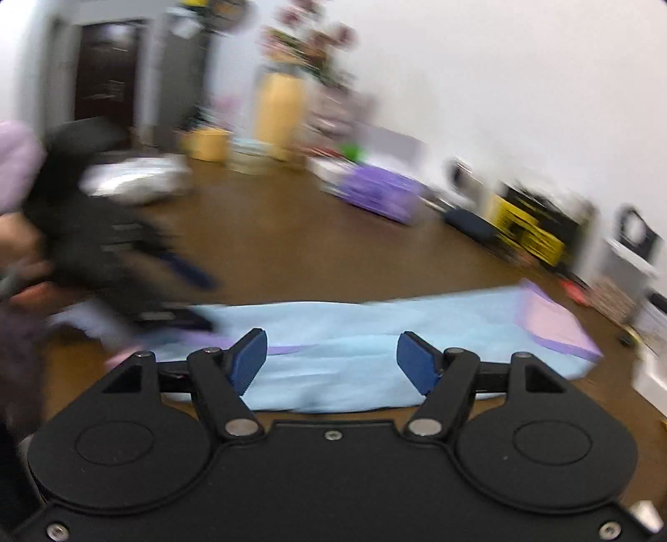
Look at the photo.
For this image, determine the depth of the surface at x=292, y=166. (Unit: mm) A rough figure will do.
It's 762 mm away.
Give the depth of the surface at x=205, y=366 relative to the camera. (Unit: mm) A rough figure will do.
I'd say 81 mm.
Could you estimate how far the surface at x=514, y=45 is from the camera? (Unit: mm) A rough figure will do.
484 mm or so.
How far is the surface at x=533, y=200 from where the picture was taken? (Unit: mm) A rough figure will do.
About 488 mm from the camera.
The surface at x=475, y=103 and the surface at x=143, y=186: which is further from the camera?
Looks like the surface at x=475, y=103.
